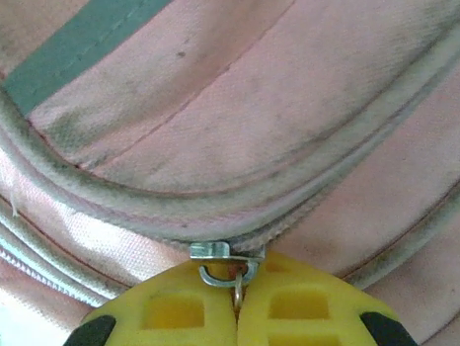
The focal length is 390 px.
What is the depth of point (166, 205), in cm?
7.7
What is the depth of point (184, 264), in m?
0.083
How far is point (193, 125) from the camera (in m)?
0.088
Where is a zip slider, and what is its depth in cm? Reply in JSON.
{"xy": [243, 265], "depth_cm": 8.0}
